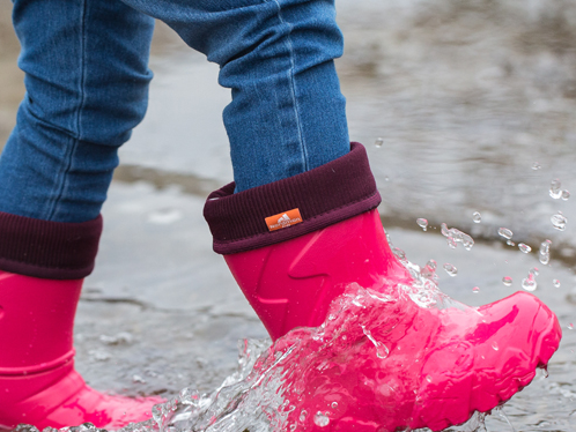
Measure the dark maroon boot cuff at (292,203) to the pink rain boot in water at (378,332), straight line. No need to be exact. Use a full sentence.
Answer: The straight-line distance between the dark maroon boot cuff at (292,203) and the pink rain boot in water at (378,332) is 0.10 meters.
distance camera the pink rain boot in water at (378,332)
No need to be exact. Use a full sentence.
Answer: From where the picture was taken, the pink rain boot in water at (378,332) is about 0.83 meters away.
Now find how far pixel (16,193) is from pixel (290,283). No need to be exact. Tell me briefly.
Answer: distance from pixel (290,283) to pixel (16,193) is roughly 0.21 meters
